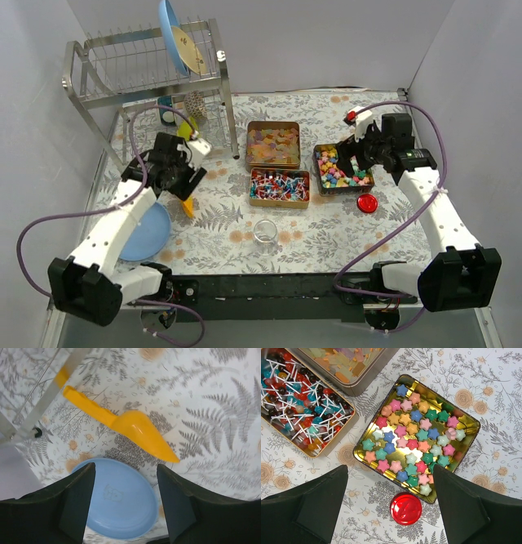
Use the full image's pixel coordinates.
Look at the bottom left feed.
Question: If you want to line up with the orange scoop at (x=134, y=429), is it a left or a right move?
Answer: right

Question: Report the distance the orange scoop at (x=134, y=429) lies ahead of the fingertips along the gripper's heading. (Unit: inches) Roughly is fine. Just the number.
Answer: 3

